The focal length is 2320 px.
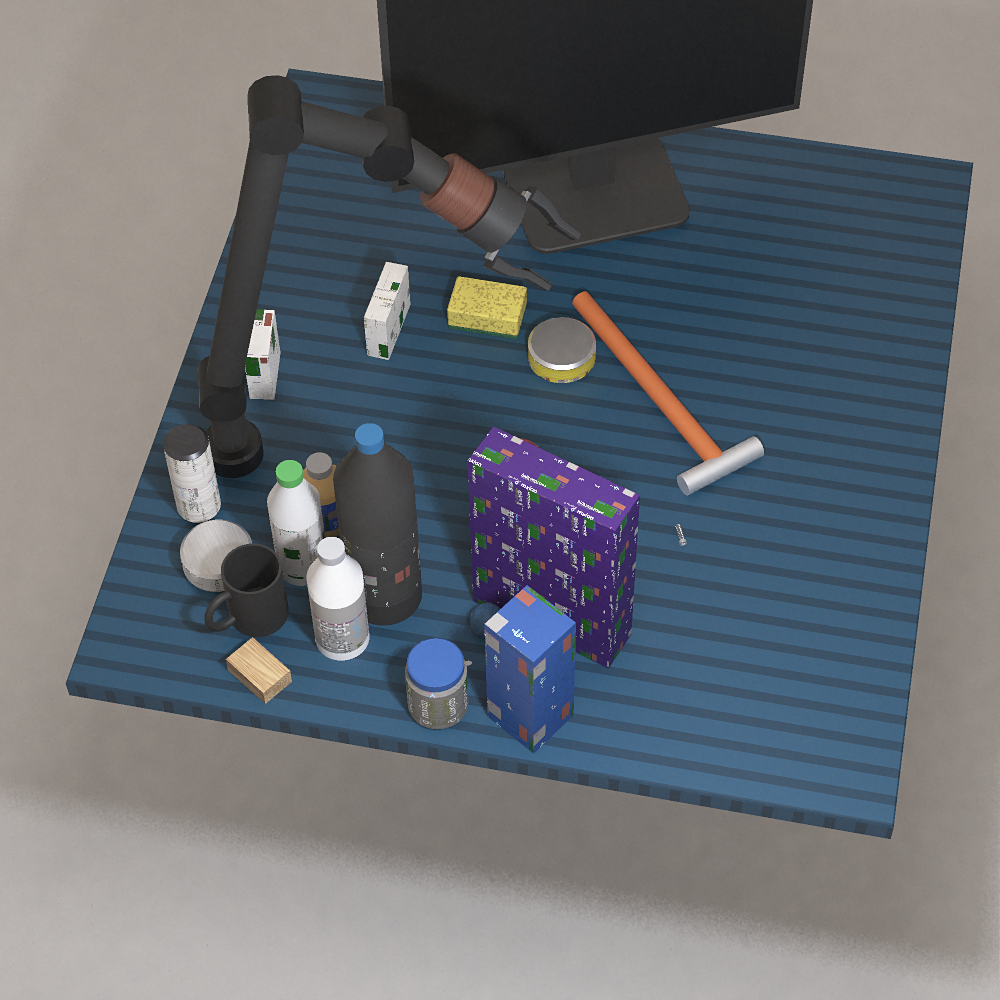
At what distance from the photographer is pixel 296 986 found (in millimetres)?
3358

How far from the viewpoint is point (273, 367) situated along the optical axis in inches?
112.95

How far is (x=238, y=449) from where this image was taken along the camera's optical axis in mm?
2796

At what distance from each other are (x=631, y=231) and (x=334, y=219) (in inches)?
15.43

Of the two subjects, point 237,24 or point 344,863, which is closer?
point 344,863

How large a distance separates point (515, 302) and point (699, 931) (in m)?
1.038

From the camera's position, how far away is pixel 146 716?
11.880ft

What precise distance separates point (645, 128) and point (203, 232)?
4.626 feet

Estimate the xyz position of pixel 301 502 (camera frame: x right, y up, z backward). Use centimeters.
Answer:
(-22.3, -0.3, -261.0)

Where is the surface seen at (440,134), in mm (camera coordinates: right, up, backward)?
(-75, 458, -2904)

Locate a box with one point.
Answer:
(554, 539)

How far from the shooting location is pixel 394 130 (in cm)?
247.7

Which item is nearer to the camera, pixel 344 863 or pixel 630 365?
pixel 630 365

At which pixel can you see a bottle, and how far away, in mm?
(337, 602), 2567 mm

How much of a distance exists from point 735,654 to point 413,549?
39.2cm

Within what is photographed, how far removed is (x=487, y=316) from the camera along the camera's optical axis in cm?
291.4

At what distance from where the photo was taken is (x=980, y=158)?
4.285 m

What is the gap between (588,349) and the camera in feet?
9.456

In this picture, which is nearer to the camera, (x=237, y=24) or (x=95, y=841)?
(x=95, y=841)
